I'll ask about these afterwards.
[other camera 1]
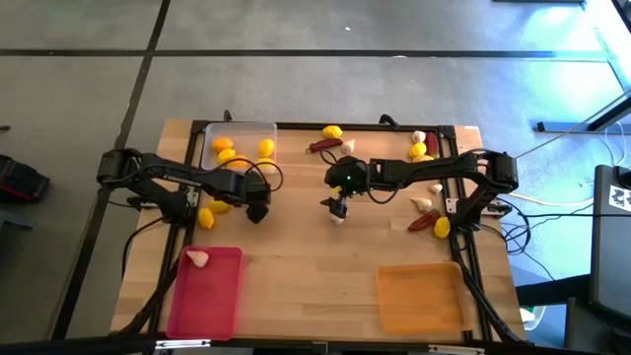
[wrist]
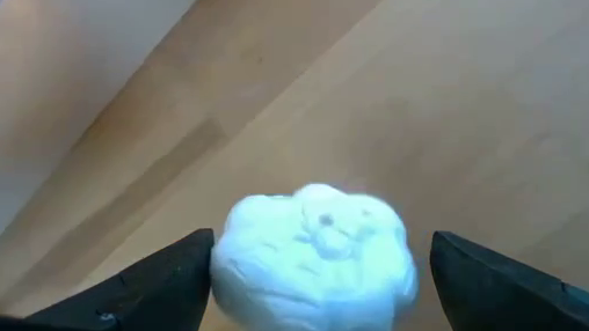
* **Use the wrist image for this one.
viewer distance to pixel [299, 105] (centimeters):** 13.7
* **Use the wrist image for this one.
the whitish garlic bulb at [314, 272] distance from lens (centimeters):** 8.9
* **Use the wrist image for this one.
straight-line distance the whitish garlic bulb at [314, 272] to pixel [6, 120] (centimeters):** 11.1
